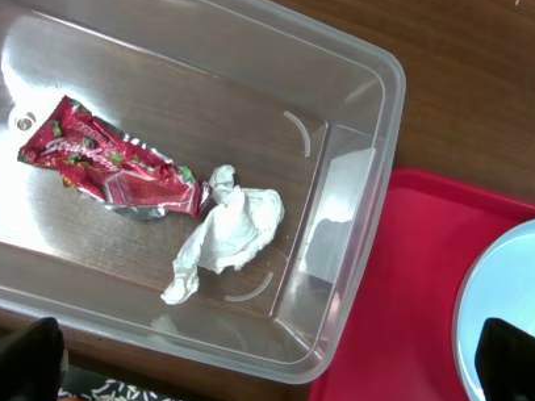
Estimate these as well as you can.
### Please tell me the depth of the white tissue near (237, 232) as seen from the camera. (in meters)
Around 0.276 m

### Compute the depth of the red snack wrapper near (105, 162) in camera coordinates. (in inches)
Around 11.0 in

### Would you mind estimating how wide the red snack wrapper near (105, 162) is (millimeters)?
Around 46 mm

